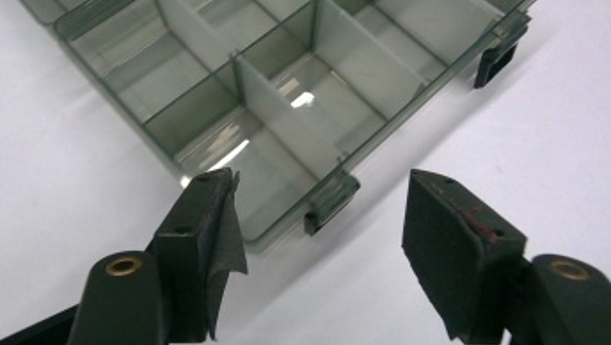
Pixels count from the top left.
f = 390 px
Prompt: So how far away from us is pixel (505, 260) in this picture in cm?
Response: approximately 6.8 cm

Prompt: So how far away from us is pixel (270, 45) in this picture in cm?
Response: approximately 17.3 cm

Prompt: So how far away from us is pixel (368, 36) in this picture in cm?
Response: approximately 16.7 cm

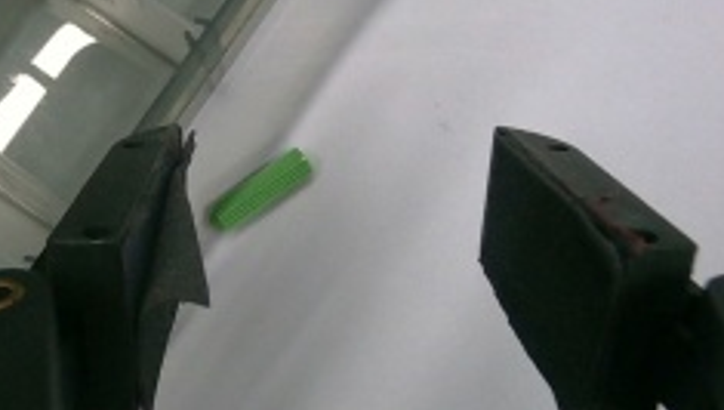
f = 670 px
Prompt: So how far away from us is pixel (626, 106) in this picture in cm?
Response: approximately 16.7 cm

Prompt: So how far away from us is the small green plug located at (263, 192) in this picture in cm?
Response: approximately 14.8 cm

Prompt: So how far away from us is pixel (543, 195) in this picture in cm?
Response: approximately 8.5 cm

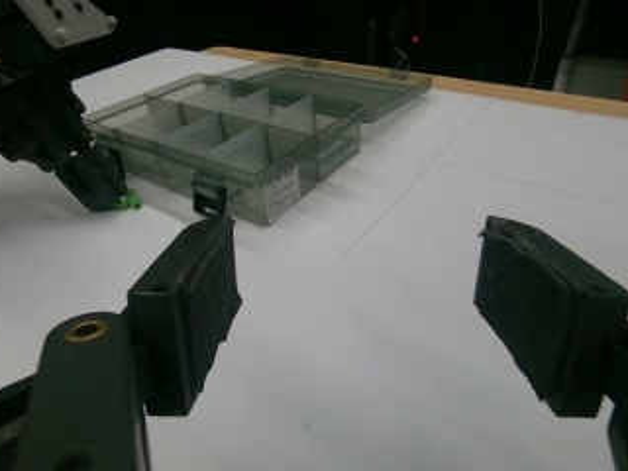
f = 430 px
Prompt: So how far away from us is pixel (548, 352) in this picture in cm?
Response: approximately 7.6 cm

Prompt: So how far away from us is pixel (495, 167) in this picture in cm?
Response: approximately 32.7 cm

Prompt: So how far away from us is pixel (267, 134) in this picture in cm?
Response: approximately 32.0 cm

